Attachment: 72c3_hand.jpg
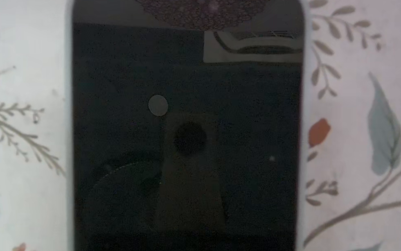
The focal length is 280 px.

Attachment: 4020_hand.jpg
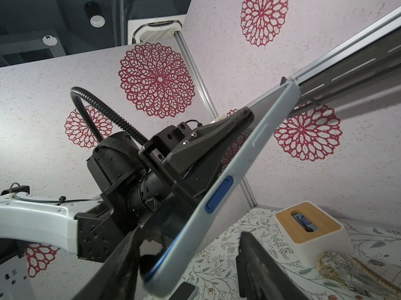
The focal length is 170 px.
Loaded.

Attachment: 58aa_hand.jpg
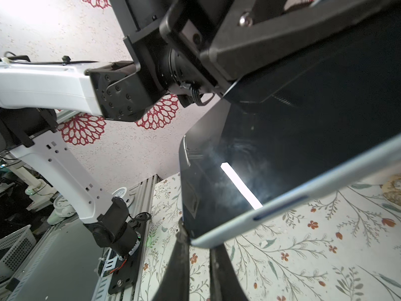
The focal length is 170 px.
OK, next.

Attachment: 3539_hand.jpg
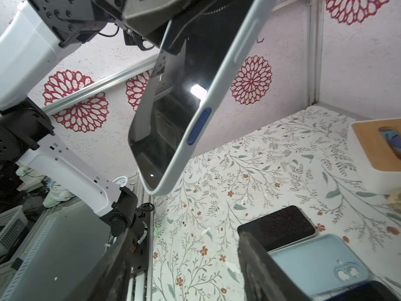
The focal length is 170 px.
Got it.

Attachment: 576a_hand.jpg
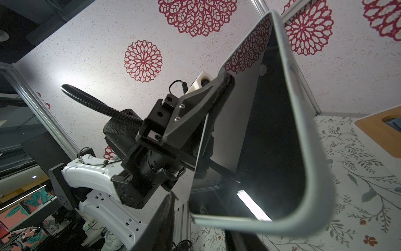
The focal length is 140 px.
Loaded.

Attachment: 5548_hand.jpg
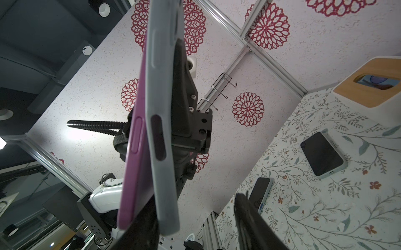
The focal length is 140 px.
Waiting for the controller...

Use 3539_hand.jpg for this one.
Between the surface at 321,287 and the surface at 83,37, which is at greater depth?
The surface at 321,287.
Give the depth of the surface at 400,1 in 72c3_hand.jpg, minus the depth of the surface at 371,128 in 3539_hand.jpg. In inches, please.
-13.6 in.
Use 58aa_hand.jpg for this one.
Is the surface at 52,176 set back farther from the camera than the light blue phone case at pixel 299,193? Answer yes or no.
Yes.
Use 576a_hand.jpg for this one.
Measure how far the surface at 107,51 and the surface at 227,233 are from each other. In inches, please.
About 30.3 in.
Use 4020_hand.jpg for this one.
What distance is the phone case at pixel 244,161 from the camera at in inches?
About 3.5 in.
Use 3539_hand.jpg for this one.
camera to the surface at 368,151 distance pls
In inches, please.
About 16.0 in.
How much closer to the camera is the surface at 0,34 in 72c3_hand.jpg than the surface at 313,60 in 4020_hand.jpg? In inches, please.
14.6 in.
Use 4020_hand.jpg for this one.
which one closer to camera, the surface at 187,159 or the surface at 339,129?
The surface at 187,159.
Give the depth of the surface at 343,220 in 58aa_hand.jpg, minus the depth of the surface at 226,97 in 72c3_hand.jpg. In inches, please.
8.4 in.
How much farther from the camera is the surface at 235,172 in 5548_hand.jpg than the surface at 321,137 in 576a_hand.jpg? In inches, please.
8.6 in.
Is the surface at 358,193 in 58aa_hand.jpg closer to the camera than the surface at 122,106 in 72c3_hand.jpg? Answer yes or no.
No.
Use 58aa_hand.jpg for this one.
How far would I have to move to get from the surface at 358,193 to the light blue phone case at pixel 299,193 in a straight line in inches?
About 15.6 in.
